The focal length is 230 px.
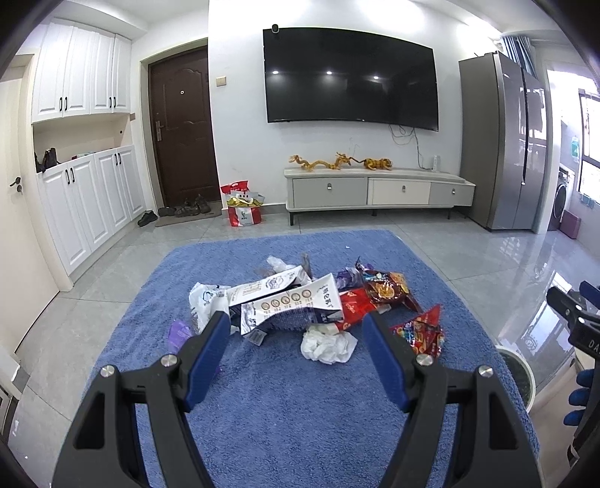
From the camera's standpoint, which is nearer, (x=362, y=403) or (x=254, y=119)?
(x=362, y=403)

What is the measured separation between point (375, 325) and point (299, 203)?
1684 mm

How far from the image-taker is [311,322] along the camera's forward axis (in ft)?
0.864

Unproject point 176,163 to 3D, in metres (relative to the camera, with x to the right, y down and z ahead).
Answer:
(-1.430, -1.051, 2.323)

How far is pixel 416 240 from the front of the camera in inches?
59.19

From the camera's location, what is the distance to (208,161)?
7.669ft

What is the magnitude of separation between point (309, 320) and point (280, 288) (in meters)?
0.060

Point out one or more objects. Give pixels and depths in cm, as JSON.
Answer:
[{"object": "purple wrapper", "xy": [179, 332], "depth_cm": 25.7}, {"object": "crumpled tissue", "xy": [328, 345], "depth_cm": 25.2}, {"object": "white milk carton", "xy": [290, 306], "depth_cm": 28.0}, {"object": "blue rug", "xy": [293, 413], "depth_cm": 20.1}]

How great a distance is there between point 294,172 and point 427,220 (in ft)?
4.095

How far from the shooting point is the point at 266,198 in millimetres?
1992

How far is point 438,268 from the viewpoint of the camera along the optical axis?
1183 millimetres

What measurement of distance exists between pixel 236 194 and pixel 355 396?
1.756m

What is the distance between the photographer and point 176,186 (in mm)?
2451

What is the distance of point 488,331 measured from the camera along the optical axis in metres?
0.725

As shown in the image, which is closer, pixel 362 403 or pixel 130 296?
pixel 362 403

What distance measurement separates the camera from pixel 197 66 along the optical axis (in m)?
1.779

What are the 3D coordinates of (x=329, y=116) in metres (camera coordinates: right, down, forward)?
(0.263, -1.090, 1.610)

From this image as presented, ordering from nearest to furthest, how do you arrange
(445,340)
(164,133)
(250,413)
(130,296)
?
(250,413) → (445,340) → (130,296) → (164,133)
